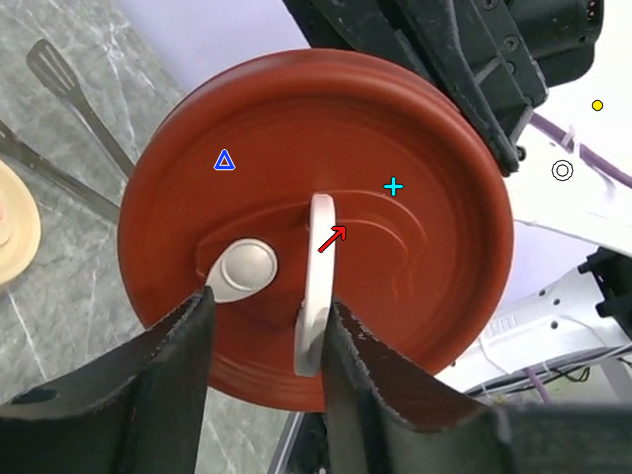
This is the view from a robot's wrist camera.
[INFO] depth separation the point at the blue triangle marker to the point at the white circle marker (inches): 8.2
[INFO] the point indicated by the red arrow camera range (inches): 5.6
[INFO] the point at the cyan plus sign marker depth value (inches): 5.5
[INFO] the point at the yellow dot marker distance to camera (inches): 27.0
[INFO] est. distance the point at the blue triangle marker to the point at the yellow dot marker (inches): 27.2
